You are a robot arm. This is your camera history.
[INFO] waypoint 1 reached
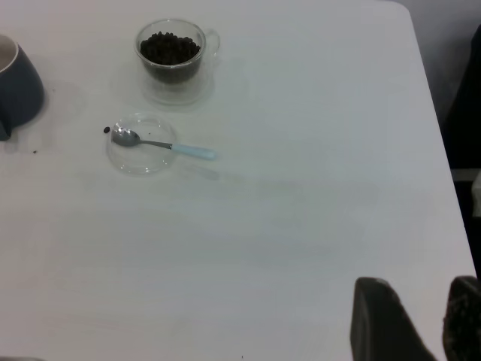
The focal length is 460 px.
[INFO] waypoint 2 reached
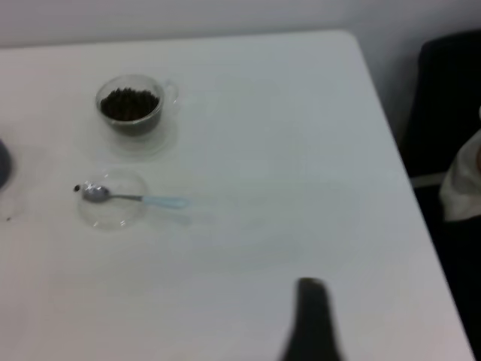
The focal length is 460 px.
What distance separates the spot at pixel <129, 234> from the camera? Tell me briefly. Around 55.4 cm.
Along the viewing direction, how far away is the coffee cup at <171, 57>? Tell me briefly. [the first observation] Estimated at 57.6 cm.
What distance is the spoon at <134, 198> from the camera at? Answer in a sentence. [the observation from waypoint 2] The spoon at <134, 198> sits about 57.9 cm away.
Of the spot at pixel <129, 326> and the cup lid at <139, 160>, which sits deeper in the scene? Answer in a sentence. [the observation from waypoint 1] I think the cup lid at <139, 160>.
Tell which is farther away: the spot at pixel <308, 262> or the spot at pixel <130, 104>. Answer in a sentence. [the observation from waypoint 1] The spot at pixel <130, 104>, it's more distant.
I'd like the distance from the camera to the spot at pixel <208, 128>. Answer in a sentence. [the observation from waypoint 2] That's 65.1 cm.
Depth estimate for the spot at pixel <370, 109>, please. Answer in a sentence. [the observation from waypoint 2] The depth is 67.2 cm.
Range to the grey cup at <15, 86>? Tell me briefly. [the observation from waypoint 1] Close to 52.8 cm.
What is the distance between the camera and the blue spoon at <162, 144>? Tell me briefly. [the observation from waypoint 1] Estimated at 57.0 cm.
